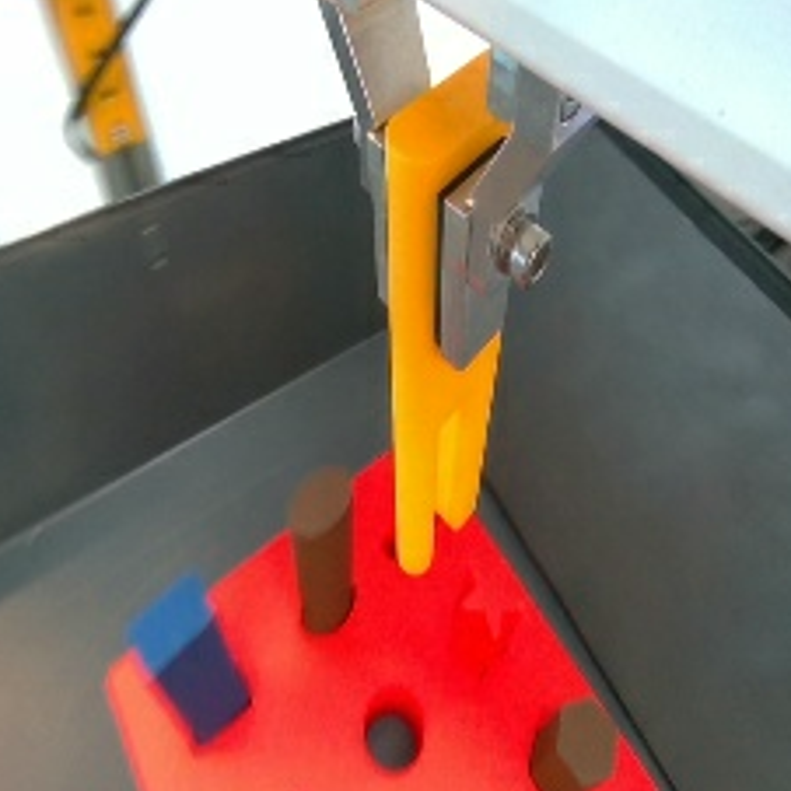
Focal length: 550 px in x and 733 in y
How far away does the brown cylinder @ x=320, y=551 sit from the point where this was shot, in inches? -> ~10.4 inches
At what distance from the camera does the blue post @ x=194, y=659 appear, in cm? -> ~23.8 centimeters
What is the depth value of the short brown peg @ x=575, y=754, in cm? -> ~26.7 centimeters
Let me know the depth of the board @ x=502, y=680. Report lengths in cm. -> ~33.0 centimeters
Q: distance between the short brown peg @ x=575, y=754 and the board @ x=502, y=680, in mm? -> ~68 millimeters
